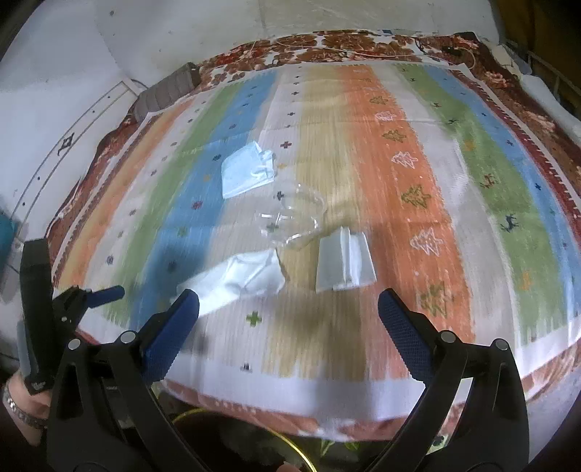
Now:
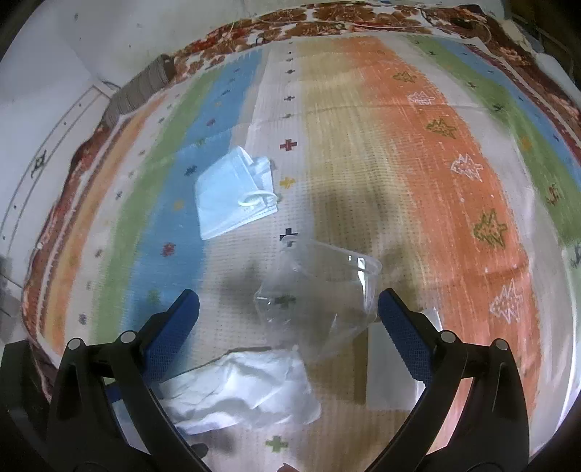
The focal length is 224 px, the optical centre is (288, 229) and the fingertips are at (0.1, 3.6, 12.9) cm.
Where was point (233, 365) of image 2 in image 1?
[234, 262]
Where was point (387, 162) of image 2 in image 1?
[347, 155]
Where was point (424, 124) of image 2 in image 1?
[381, 133]
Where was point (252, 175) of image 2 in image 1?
[261, 159]
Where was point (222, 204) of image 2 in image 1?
[239, 175]
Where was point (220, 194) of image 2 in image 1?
[239, 169]
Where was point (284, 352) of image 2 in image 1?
[268, 251]
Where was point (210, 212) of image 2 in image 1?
[231, 181]
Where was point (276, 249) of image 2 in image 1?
[270, 201]
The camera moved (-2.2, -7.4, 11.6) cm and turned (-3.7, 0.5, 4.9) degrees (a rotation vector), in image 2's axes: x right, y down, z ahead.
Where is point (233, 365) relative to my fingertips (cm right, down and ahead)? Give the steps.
Match in image 1: (234, 262)
Lens distortion: too large to triangulate
Estimated depth ≈ 13.7 cm
Right of the camera ≈ -3.9 cm
Down from the camera ≈ 9.9 cm
From the fingertips = (right, down, depth) − fingertips = (-3.9, 9.9, 13.7) − (0.1, 3.6, 12.9) = (-4.0, 6.3, 0.8) cm
Between the fingers? no
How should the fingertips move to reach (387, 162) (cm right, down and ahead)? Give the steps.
Match in image 1: (347, 155)
Lens distortion: too large to triangulate
Estimated depth ≈ 19.9 cm
Right of the camera ≈ 9.9 cm
Down from the camera ≈ -6.7 cm
From the fingertips = (right, down, depth) − fingertips = (9.9, -6.7, 19.9) − (0.1, 3.6, 12.9) = (9.8, -10.3, 7.0) cm
Between the fingers? no
